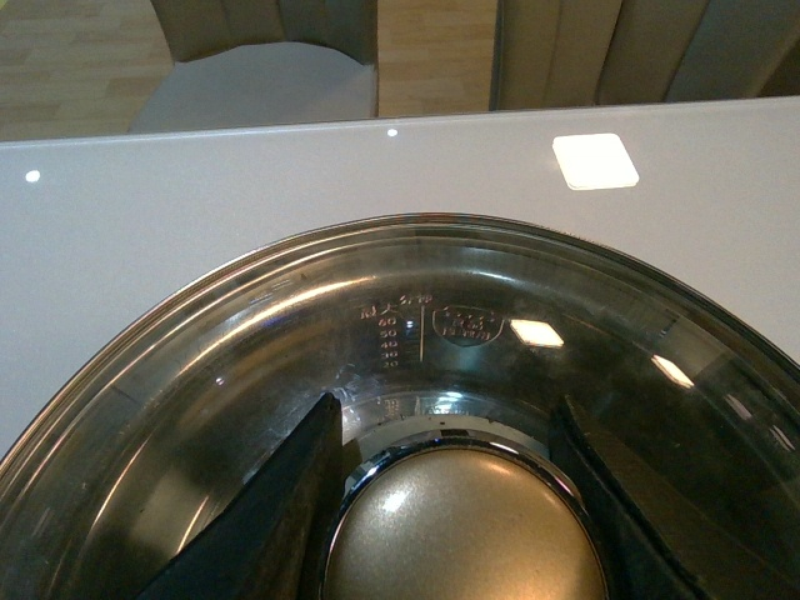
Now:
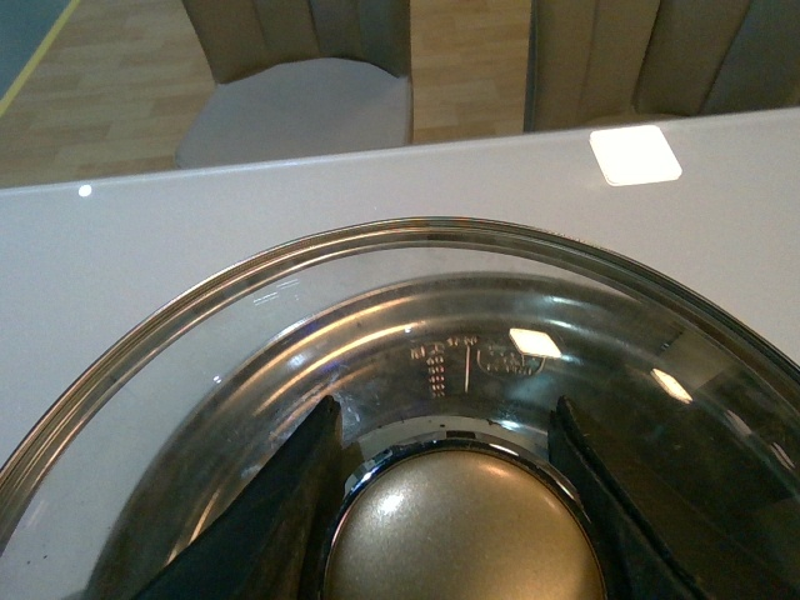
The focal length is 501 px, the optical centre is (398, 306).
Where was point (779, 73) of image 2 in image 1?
[731, 77]
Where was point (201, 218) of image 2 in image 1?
[148, 185]
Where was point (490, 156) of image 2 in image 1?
[453, 134]
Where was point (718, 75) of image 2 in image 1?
[675, 77]
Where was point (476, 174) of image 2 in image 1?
[439, 151]
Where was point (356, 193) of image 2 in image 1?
[315, 165]
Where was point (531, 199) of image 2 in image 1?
[493, 177]
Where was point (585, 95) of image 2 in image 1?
[549, 89]
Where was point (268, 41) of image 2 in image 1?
[230, 21]
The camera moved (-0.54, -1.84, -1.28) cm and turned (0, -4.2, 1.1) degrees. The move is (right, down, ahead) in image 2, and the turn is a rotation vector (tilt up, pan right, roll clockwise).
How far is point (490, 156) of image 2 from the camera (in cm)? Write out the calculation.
Same point in image 1: (453, 134)
Lens distortion: small
Without the rotation = (453, 134) rotated by (0, 4.2, -1.1) degrees = (487, 131)
Parallax in y = 131 - 156 = -25 px
Pixels from centre = 131 - 306 = -175 px
Depth = (focal length * move down - pixels from centre * move ahead) / parallax = (501 * (-1.84) - (-175) * (-1.28)) / (-25) = (-921.84 - 224) / (-25) = -1145.84 / (-25) = 45.8 cm
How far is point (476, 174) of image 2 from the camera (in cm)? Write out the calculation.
Same point in image 1: (439, 151)
Lens distortion: small
Without the rotation = (439, 151) rotated by (0, 4.2, -1.1) degrees = (473, 149)
Parallax in y = 149 - 174 = -25 px
Pixels from centre = 149 - 306 = -157 px
Depth = (focal length * move down - pixels from centre * move ahead) / parallax = (501 * (-1.84) - (-157) * (-1.28)) / (-25) = (-921.84 - 200.96) / (-25) = -1122.8 / (-25) = 44.9 cm
